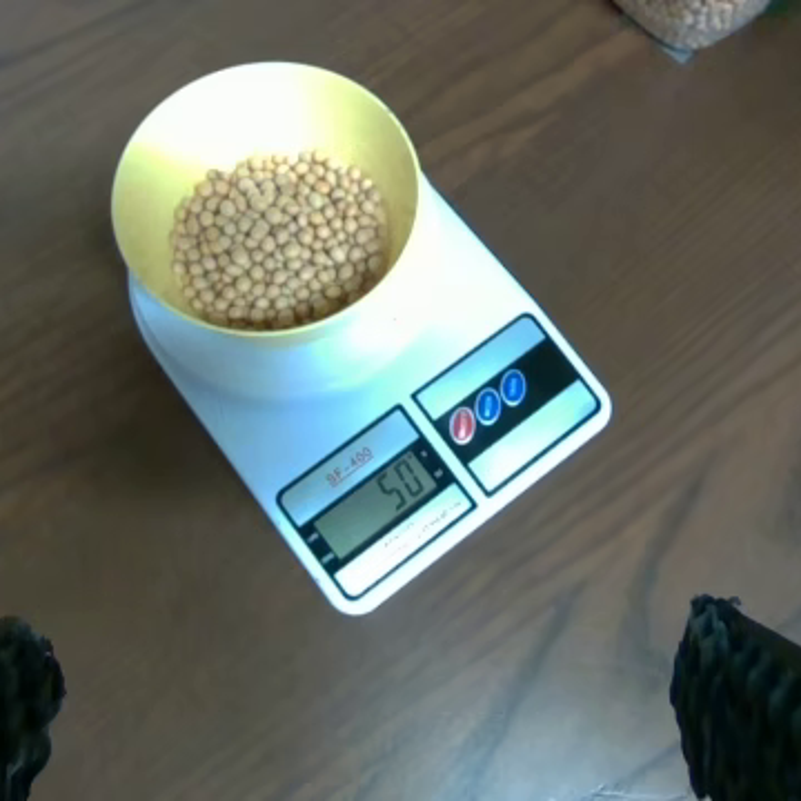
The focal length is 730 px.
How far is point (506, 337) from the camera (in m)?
0.325
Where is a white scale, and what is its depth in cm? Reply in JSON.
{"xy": [388, 457], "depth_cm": 31.0}
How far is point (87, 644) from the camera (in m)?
0.308
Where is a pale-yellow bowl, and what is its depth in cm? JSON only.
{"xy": [259, 110], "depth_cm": 30.6}
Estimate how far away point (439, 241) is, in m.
0.338
